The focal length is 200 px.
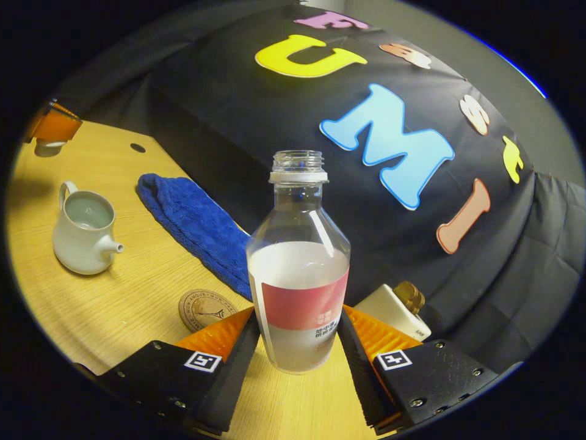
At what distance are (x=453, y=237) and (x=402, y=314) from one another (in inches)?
15.64

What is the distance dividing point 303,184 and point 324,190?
0.451 metres

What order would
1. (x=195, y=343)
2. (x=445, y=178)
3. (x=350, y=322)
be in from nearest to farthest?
(x=195, y=343)
(x=350, y=322)
(x=445, y=178)

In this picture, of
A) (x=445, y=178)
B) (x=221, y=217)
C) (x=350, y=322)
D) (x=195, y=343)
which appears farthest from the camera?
(x=445, y=178)

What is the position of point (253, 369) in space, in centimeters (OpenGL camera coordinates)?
(-5.0, -20.4, -16.8)

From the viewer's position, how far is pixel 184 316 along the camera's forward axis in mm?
173

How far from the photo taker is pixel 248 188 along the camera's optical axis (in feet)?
1.797

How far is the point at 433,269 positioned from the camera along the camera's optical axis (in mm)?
509

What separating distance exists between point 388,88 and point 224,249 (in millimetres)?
736

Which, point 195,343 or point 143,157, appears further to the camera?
point 143,157

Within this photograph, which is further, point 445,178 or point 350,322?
point 445,178

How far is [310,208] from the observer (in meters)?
0.095

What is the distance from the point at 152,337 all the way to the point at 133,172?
0.426 meters

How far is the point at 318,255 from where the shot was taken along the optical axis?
8.7cm

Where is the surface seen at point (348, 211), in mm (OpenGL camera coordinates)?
(153, 28, -528)

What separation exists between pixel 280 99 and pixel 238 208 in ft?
1.329

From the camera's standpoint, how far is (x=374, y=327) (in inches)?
3.73

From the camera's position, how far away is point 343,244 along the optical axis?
0.318 feet

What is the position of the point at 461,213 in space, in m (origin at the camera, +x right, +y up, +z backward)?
(0.568, 0.030, -0.483)

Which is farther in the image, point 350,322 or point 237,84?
point 237,84

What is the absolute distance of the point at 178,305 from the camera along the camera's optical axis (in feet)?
0.614

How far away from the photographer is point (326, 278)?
0.284ft

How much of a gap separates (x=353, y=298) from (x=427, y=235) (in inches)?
12.85
